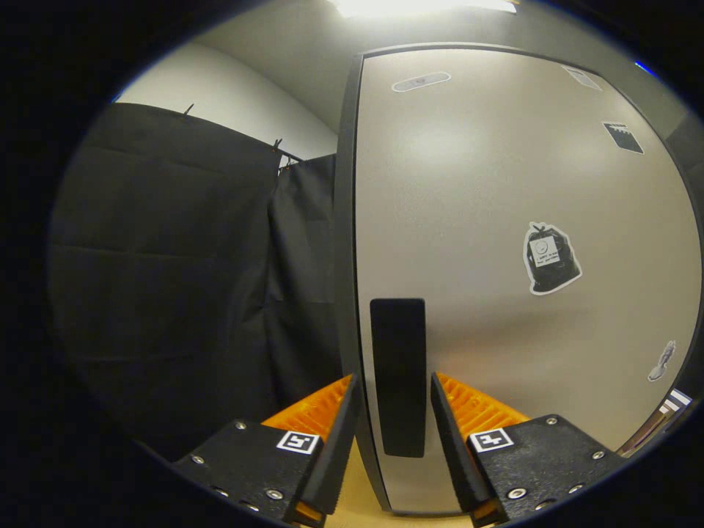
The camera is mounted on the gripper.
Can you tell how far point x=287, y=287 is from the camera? Maybe 112 centimeters.
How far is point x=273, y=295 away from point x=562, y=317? Approximately 115 centimeters.
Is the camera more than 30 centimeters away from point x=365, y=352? no
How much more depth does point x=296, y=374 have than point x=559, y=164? Close to 90 centimeters.
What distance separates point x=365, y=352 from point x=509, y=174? I'd say 18 centimeters.
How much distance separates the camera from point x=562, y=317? I'd estimate 11 centimeters.
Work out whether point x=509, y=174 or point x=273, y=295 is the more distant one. Point x=273, y=295 is further.
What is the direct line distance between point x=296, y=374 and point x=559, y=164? It's about 122 centimeters.
